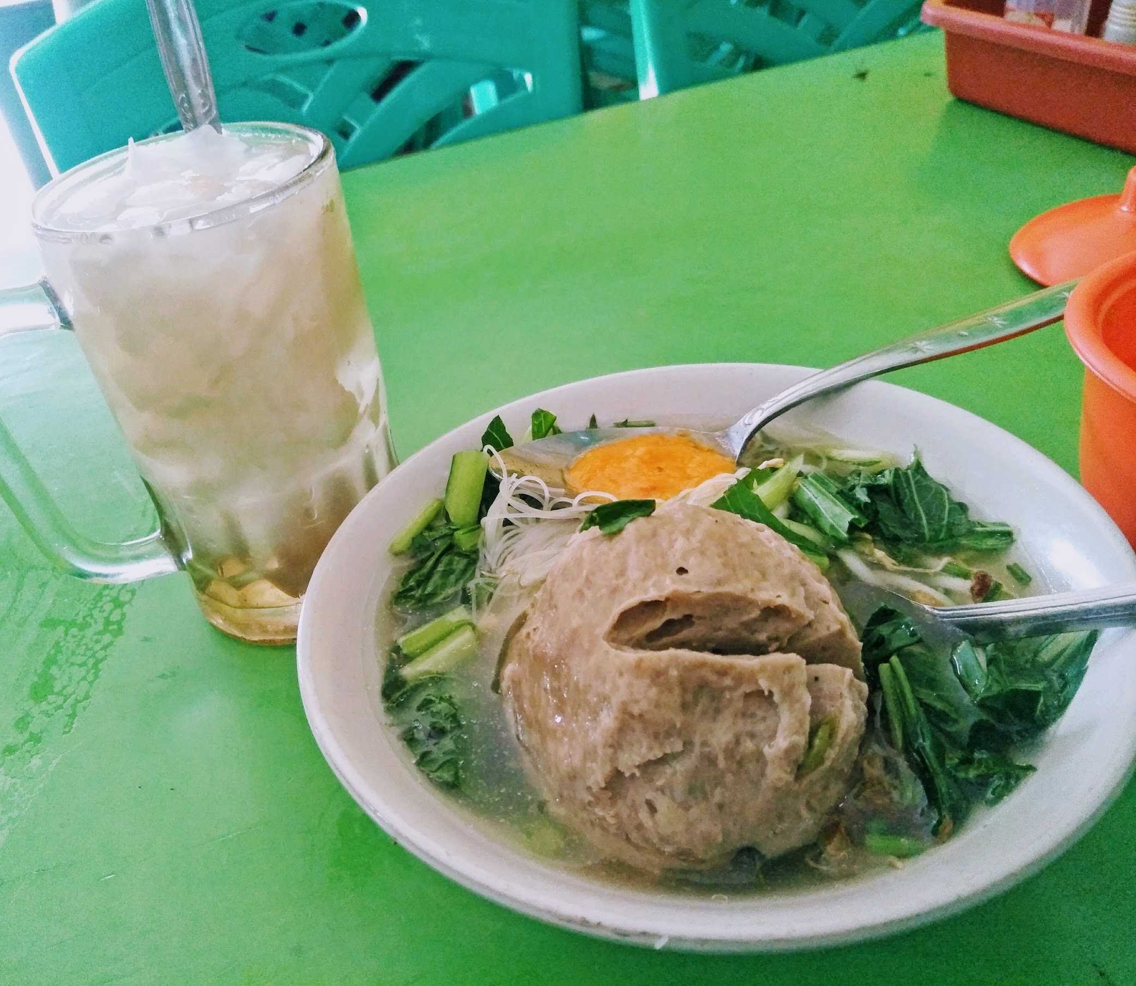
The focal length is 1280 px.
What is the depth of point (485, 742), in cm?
32.9
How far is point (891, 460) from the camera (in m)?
0.388
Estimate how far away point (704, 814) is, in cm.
28.1
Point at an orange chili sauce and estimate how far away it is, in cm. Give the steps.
Position in the image: (646, 467)
Endpoints: (565, 474), (731, 460)
Size in the image = √((731 - 565)² + (474 - 460)²) = 167 px
True size ≈ 5.1 cm
Distance from the camera = focal length · true size / size in the image = 1280 · 5.1 / 167 = 39.1 cm
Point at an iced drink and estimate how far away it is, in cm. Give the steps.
Position in the image: (226, 351)
Endpoints: (176, 138), (294, 633)
Size in the image = √((294 - 176)² + (633 - 138)²) = 509 px
True size ≈ 13.2 cm
Distance from the camera = focal length · true size / size in the image = 1280 · 13.2 / 509 = 33.2 cm
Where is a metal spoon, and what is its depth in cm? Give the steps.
Position in the image: (816, 385)
Endpoints: (511, 467), (1075, 285)
Size in the image = √((1075 - 511)² + (467 - 285)²) = 593 px
True size ≈ 18.1 cm
Distance from the camera = focal length · true size / size in the image = 1280 · 18.1 / 593 = 39.1 cm
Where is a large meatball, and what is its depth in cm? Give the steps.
Position in the image: (685, 689)
Endpoints: (593, 528), (777, 852)
Size in the image = √((777 - 593)² + (852 - 528)²) = 373 px
True size ≈ 8.4 cm
Distance from the camera = focal length · true size / size in the image = 1280 · 8.4 / 373 = 28.8 cm
